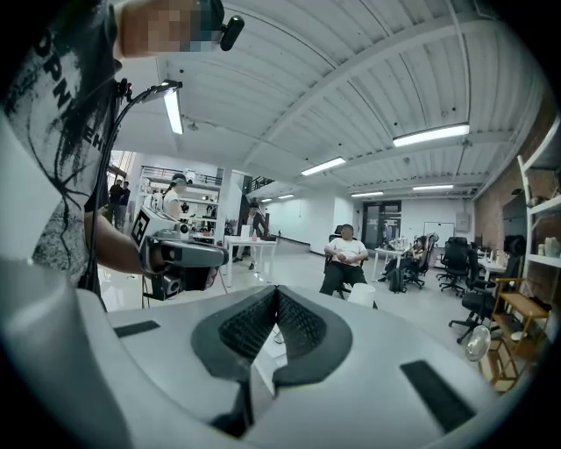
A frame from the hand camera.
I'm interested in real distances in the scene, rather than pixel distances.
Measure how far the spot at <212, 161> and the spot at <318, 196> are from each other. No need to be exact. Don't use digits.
Four hundred ten centimetres.
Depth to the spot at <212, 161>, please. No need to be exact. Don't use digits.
Three hundred thirty-six centimetres.
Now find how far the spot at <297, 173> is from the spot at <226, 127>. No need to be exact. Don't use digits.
Two hundred seventy-five centimetres.
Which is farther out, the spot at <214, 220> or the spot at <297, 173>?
The spot at <297, 173>.
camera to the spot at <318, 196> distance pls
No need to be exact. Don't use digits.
Five hundred thirty-one centimetres.
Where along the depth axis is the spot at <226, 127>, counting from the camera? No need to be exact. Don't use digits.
Two hundred eighteen centimetres.
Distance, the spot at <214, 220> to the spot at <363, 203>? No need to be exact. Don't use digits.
Six hundred twenty-six centimetres.
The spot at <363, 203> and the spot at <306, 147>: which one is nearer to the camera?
The spot at <306, 147>.
